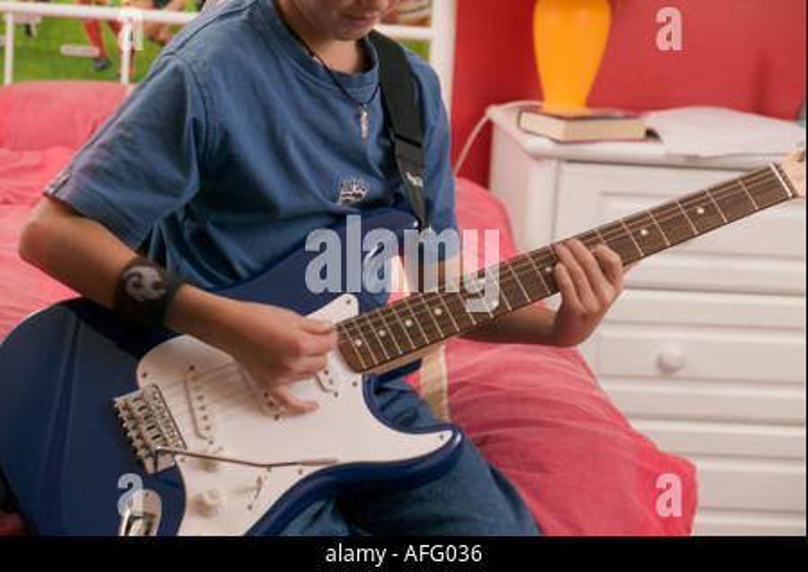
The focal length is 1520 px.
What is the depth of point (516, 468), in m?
1.455
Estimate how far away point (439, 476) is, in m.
1.338
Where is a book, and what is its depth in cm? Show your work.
Location: (584, 124)
Endpoints: (519, 121), (645, 128)
Size in pixels = √((645 - 519)² + (128 - 121)²) = 126 px
Physical size ≈ 18.7 cm
Distance = focal length · physical size / size in pixels = 1520 · 18.7 / 126 = 225.6 cm
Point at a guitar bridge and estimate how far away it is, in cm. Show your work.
Location: (149, 427)
Endpoints: (135, 391), (166, 468)
Size in pixels = √((166 - 135)² + (468 - 391)²) = 83 px
Physical size ≈ 7.2 cm
Distance = focal length · physical size / size in pixels = 1520 · 7.2 / 83 = 131.9 cm
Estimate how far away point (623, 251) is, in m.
1.492
